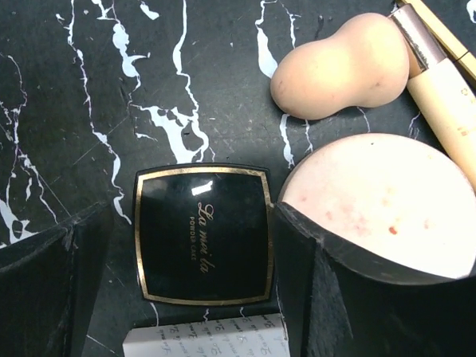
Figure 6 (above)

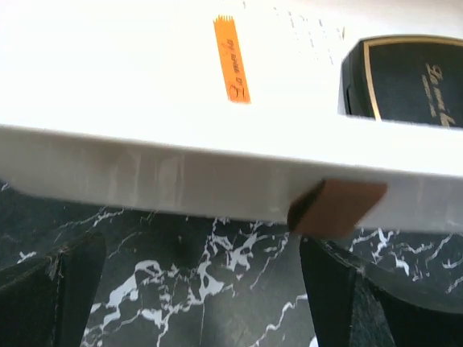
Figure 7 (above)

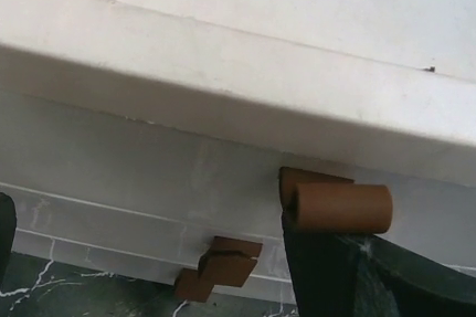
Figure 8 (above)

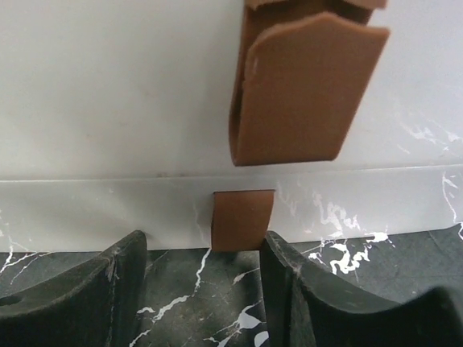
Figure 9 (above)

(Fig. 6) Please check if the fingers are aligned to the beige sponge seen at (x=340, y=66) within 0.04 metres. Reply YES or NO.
NO
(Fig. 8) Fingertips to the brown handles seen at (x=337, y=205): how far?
0.063 metres
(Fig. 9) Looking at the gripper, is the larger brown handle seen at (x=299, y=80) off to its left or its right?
right
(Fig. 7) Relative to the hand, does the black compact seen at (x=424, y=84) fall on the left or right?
right
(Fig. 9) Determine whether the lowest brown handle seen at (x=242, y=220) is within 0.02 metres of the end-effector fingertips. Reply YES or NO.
NO
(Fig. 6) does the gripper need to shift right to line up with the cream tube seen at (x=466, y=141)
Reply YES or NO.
YES
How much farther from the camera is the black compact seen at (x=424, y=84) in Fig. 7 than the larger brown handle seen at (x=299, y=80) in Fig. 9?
0.093 metres
